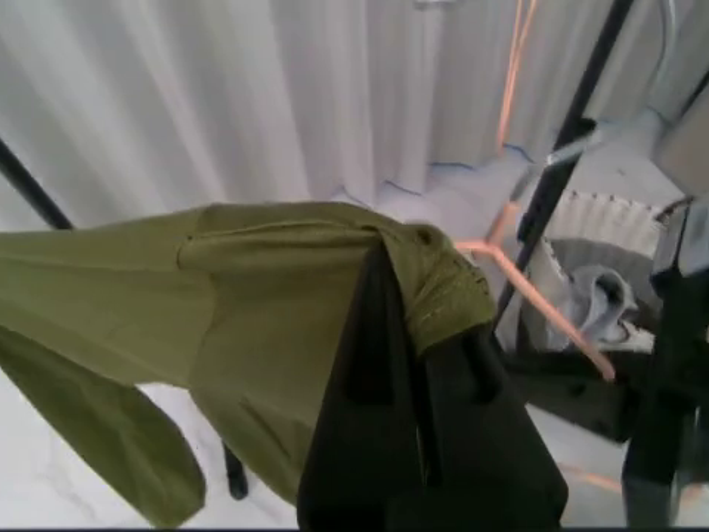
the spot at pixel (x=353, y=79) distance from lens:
1.23m
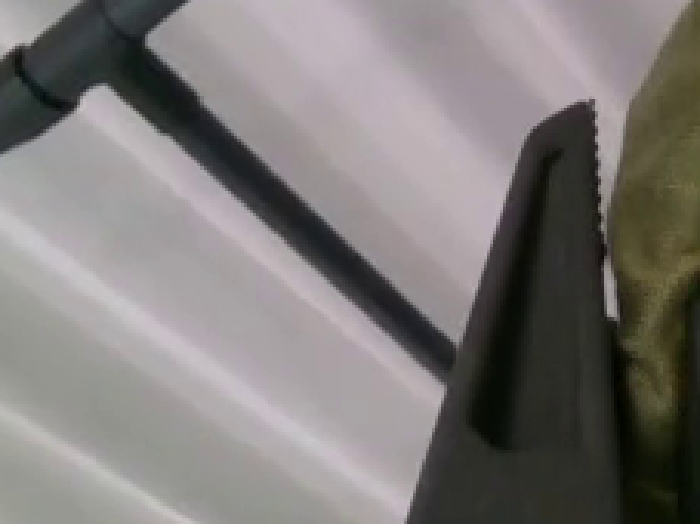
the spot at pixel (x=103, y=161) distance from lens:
1.15m
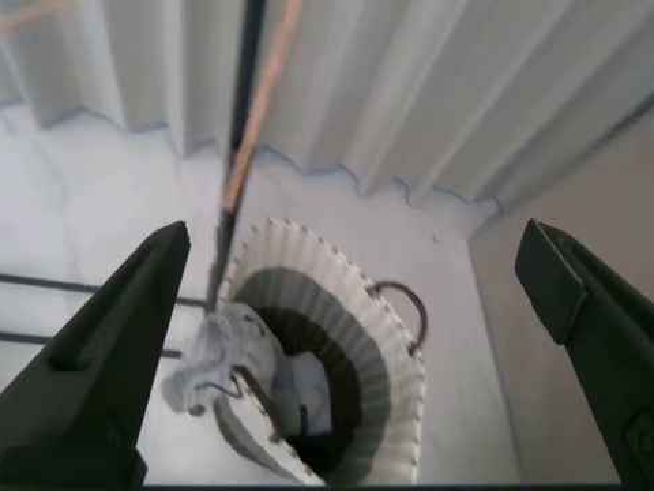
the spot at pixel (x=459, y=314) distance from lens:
1.45m
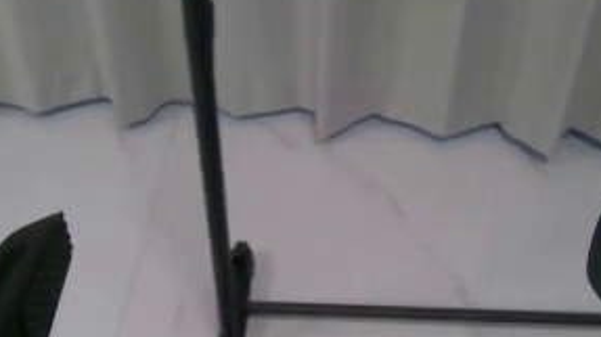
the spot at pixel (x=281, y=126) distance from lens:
1.44m
